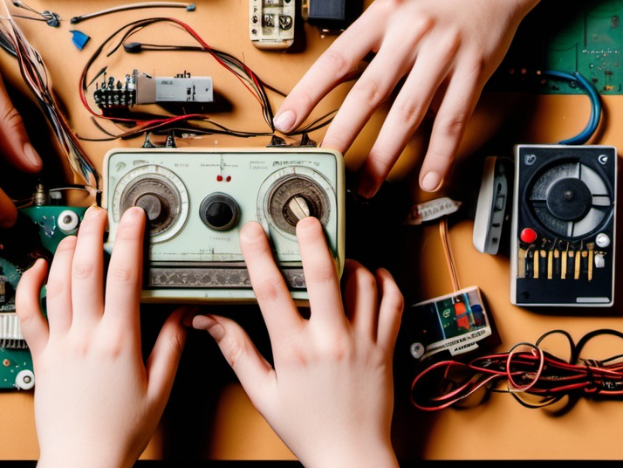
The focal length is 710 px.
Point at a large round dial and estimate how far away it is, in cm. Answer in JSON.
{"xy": [154, 199], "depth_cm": 44.9}
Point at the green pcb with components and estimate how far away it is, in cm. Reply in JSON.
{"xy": [561, 26], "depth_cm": 54.1}
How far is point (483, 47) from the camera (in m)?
0.477
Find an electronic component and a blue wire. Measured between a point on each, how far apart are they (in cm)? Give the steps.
Electronic component: pixel (219, 210), depth ≈ 44.1 cm
Blue wire: pixel (592, 99), depth ≈ 53.6 cm
Offset across the image ≈ 29.4 cm
Depth offset = 53.6 − 44.1 = 9.5 cm
Straight-line distance = √(offset across the image² + depth offset²) = √(29.4² + 9.5²) = 30.9 cm
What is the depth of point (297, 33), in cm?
54.7
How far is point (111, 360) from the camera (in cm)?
44.5
